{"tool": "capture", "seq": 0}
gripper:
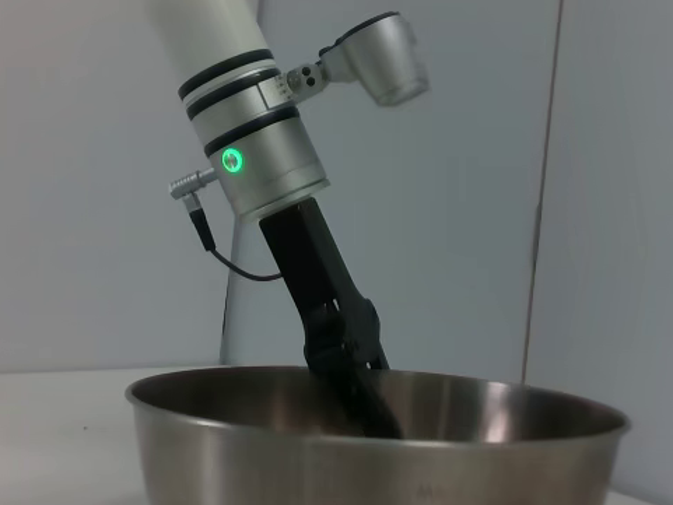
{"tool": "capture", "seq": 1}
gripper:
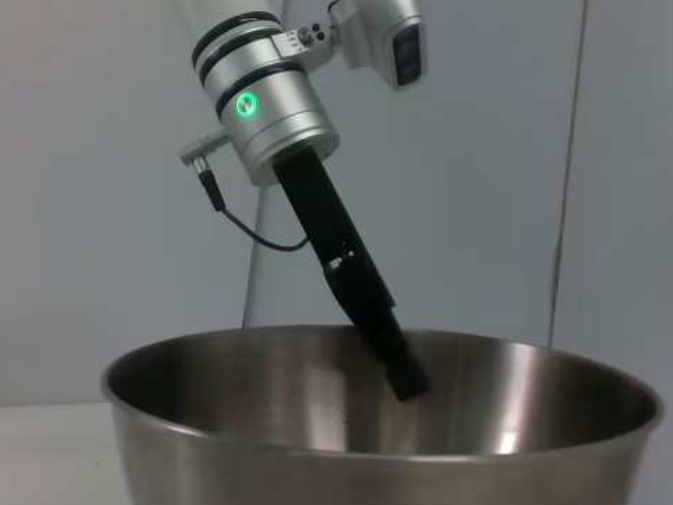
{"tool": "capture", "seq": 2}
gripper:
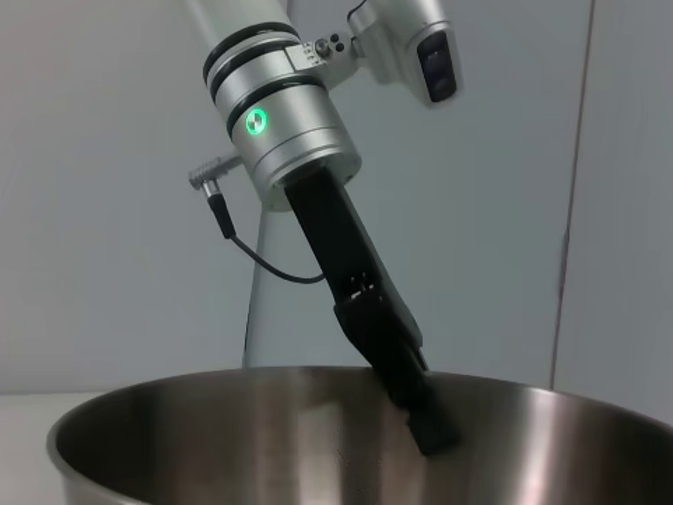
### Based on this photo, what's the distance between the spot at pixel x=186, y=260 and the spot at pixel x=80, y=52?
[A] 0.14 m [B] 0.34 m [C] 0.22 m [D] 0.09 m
[C]

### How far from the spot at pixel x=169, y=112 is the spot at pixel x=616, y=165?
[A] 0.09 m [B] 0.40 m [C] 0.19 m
[B]

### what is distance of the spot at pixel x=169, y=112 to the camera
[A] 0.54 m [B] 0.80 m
[B]

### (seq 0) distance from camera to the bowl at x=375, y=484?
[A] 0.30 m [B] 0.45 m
[A]

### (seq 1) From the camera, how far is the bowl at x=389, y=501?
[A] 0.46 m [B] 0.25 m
[B]

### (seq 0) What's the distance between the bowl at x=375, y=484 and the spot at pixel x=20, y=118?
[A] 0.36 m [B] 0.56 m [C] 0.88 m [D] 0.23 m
[B]

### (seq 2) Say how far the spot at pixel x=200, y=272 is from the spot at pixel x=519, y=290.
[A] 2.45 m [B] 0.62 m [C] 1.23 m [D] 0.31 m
[D]

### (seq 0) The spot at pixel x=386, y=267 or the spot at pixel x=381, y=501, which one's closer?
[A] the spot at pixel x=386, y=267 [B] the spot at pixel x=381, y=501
[B]

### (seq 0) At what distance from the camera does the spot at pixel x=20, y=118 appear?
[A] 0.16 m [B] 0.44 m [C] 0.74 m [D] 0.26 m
[C]

